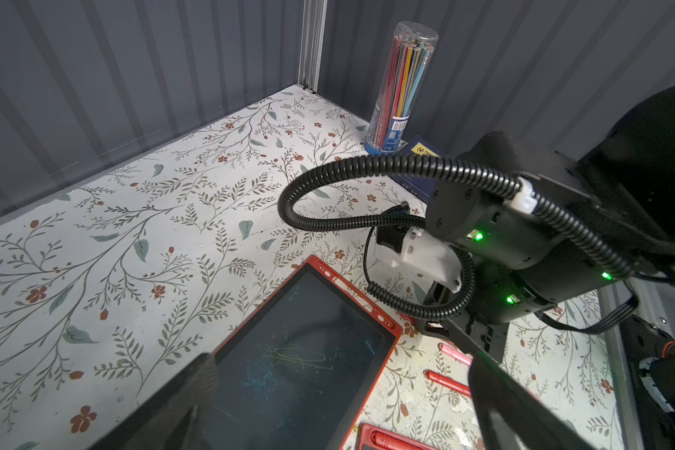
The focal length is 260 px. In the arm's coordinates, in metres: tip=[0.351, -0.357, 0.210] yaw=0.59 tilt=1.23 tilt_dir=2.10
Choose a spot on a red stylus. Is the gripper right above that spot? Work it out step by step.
Red stylus: pixel (431, 375)
Going straight down, the gripper lands at: (305, 433)
Gap right in the picture ≈ 0.134 m
Gap up in the picture ≈ 0.050 m
Picture right, in the arm's axes = (cos(yaw), sin(yaw)) = (cos(0.59), sin(0.59)) = (0.831, 0.556)
Picture up, in the arm's axes = (-sin(yaw), cos(yaw)) = (-0.556, 0.831)
Move = gap right * picture right + gap up * picture up = 0.134 * (0.831, 0.556) + 0.050 * (-0.556, 0.831) = (0.084, 0.116) m
Target = tip + move = (0.351, -0.357) + (0.084, 0.116) = (0.435, -0.241) m
Length of the move = sqrt(0.084^2 + 0.116^2) = 0.143 m
Lined up (within 0.02 m)? 0.143 >= 0.02, so no
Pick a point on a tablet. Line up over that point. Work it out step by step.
Tablet: pixel (300, 362)
Going straight down, the gripper lands at: (305, 433)
Gap right in the picture ≈ -0.010 m
Gap up in the picture ≈ 0.054 m
Picture right, in the arm's axes = (cos(yaw), sin(yaw)) = (cos(0.59), sin(0.59)) = (0.831, 0.556)
Picture up, in the arm's axes = (-sin(yaw), cos(yaw)) = (-0.556, 0.831)
Move = gap right * picture right + gap up * picture up = -0.010 * (0.831, 0.556) + 0.054 * (-0.556, 0.831) = (-0.038, 0.039) m
Target = tip + move = (0.351, -0.357) + (-0.038, 0.039) = (0.313, -0.318) m
Length of the move = sqrt((-0.038)^2 + 0.039^2) = 0.054 m
Lined up to begin with (within 0.02 m)? 0.054 >= 0.02, so no
